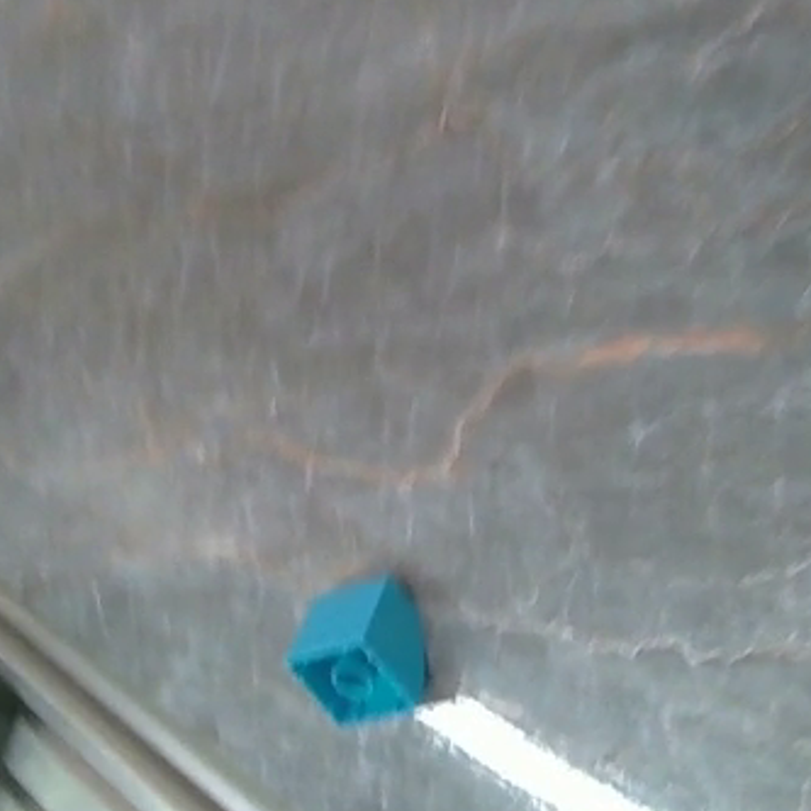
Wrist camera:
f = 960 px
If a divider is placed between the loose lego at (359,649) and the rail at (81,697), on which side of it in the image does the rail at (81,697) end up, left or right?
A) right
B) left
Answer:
B
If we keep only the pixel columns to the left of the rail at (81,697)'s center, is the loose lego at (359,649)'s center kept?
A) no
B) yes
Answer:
A
